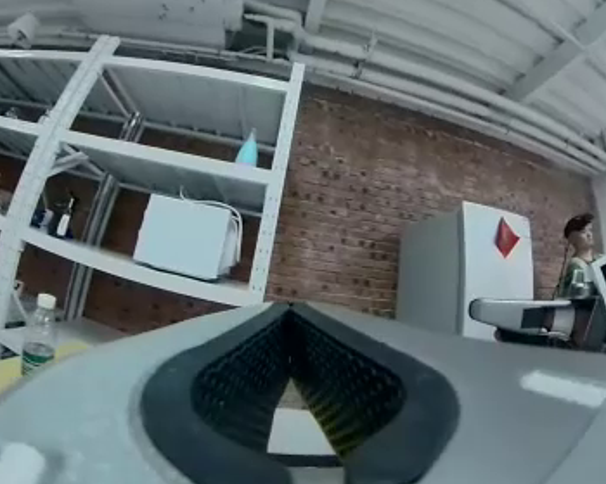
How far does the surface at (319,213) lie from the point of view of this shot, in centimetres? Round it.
~161 cm
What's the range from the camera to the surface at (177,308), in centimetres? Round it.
~138 cm
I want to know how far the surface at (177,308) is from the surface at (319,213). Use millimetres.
~994 mm
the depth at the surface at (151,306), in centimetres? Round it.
~135 cm
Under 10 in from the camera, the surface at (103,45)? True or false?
false
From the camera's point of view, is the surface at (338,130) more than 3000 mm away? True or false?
false
